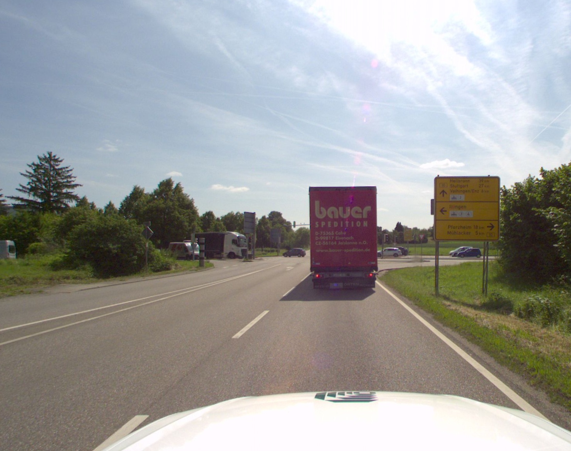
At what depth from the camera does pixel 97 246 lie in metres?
28.7

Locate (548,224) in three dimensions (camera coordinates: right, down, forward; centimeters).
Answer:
(1071, -6, 1382)

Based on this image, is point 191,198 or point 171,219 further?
point 191,198

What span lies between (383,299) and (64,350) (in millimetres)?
7979

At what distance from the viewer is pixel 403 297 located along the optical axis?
11324mm

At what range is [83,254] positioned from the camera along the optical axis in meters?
28.1

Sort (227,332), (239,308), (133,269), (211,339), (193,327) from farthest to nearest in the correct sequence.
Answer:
(133,269), (239,308), (193,327), (227,332), (211,339)

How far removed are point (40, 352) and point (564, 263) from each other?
1514 cm

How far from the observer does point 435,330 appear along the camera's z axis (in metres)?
6.56

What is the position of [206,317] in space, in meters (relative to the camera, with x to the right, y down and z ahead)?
(-1.75, 2.13, 8.92)

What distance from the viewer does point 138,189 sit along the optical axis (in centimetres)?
5070

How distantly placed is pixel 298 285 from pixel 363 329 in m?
9.18

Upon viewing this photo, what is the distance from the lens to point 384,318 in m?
7.95

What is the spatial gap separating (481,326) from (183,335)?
5.45 m

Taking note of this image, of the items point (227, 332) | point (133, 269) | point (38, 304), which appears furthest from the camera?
point (133, 269)

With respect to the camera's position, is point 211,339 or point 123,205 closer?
point 211,339

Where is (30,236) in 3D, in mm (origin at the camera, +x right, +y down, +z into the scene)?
(-29315, 1526, 48929)

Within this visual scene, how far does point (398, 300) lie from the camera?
1067cm

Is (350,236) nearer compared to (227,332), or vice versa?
(227,332)

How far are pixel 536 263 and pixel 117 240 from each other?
27331 mm

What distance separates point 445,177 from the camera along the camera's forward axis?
1414cm

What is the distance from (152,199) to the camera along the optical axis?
47.2 meters

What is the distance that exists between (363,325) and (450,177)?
9252 millimetres
